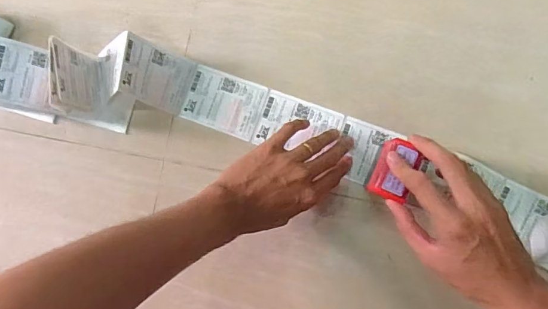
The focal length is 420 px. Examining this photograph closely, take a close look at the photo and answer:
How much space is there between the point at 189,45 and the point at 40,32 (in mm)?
209

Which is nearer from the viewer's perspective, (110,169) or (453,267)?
(453,267)

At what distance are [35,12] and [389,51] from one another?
19.25 inches

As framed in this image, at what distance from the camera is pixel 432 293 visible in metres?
0.539

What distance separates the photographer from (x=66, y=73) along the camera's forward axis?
484 mm

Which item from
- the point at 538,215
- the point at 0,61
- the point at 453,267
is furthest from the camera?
the point at 538,215

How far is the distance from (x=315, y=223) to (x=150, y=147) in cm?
23.6

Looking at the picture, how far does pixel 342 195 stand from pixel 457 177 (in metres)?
0.158

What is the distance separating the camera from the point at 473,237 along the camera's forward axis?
1.318ft

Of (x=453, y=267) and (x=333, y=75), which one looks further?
(x=333, y=75)

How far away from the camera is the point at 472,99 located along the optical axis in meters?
0.546

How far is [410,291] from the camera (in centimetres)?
54.2

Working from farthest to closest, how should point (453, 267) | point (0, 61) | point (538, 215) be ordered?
point (538, 215) → point (0, 61) → point (453, 267)

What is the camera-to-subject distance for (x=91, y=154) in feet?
1.820

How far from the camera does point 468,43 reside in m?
0.544

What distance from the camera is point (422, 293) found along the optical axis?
540 mm

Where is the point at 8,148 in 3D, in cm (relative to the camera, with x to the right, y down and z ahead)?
(-36.6, -0.9, 55.4)

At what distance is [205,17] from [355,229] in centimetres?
33.7

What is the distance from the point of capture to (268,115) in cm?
54.9

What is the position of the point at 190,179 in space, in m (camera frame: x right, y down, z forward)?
(-0.110, 0.032, 0.547)

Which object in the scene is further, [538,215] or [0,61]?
[538,215]

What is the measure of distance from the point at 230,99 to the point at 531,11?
394 mm

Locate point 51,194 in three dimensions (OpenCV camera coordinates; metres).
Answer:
(-0.298, 0.053, 0.547)
